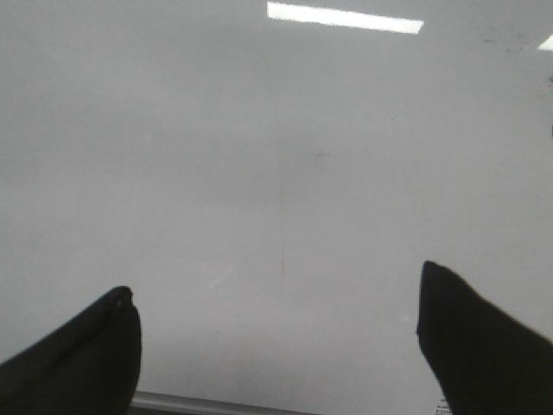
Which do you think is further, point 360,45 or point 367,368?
point 367,368

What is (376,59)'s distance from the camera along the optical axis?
287mm

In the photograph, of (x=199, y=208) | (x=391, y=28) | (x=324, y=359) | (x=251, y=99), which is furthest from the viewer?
(x=324, y=359)

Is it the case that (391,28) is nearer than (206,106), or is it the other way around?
(391,28)

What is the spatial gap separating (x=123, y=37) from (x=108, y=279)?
196mm

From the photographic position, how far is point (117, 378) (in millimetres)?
101

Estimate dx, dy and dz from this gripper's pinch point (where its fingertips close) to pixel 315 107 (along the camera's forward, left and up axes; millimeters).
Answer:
(184, -27, 95)

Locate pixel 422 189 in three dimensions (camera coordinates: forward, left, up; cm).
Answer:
(31.6, -11.0, 0.6)

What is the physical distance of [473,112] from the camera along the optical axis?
0.295m

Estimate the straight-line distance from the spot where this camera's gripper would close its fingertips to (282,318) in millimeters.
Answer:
262

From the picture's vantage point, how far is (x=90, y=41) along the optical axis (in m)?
0.296

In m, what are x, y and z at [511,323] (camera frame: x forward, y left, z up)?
(0.087, -0.048, -0.026)

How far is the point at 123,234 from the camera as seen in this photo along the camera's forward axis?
1.141 feet

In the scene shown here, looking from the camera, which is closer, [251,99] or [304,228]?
[251,99]

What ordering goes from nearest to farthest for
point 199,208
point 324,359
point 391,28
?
point 391,28, point 199,208, point 324,359

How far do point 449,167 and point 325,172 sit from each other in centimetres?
8.9

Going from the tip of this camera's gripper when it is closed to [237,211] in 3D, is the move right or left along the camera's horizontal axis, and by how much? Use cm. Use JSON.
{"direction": "left", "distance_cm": 3.2}

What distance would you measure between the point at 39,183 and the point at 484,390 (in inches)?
13.39

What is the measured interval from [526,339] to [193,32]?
270 mm

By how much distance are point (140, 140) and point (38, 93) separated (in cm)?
7.8

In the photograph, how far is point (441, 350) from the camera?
0.104 metres

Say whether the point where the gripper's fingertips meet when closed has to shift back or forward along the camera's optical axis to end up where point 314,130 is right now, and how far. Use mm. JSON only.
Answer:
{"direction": "forward", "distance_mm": 190}

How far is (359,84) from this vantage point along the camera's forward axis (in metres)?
0.293

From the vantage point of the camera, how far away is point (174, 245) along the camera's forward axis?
1.141ft

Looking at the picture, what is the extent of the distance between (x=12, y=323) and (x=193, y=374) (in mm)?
170

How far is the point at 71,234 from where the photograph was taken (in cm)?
35.0

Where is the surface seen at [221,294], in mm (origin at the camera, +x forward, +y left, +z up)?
(363, 44, -82)
